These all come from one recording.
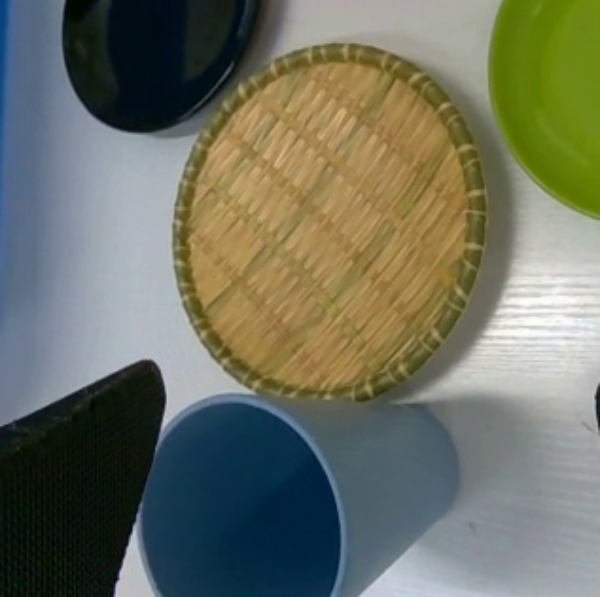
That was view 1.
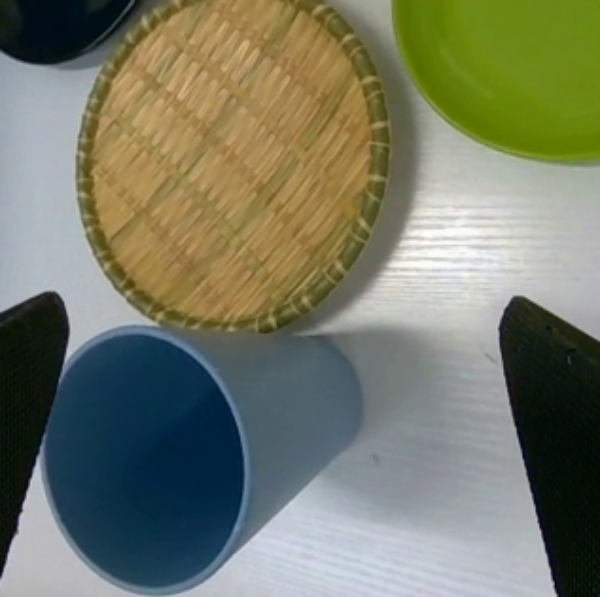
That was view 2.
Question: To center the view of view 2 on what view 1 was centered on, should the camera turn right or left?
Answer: Left.

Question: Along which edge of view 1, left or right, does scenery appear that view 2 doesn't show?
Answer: Left.

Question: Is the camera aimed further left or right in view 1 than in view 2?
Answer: Left.

